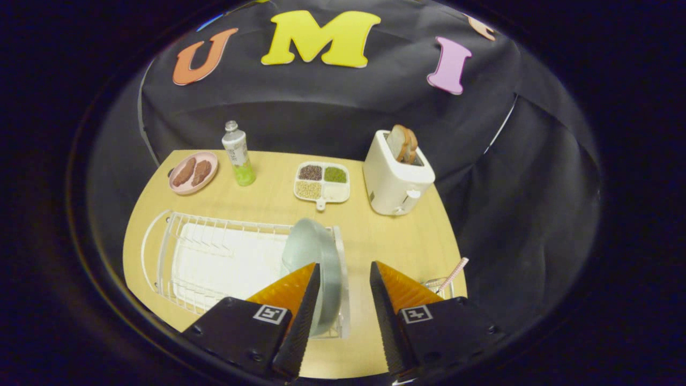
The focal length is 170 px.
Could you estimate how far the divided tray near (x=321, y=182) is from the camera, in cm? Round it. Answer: 52
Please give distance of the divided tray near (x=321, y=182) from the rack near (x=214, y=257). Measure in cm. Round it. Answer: 40
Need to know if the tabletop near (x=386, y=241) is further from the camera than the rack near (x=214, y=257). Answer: Yep
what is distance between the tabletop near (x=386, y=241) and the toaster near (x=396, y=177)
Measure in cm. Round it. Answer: 20
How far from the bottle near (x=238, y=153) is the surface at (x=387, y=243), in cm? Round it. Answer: 48
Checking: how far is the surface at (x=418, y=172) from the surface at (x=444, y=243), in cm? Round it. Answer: 29
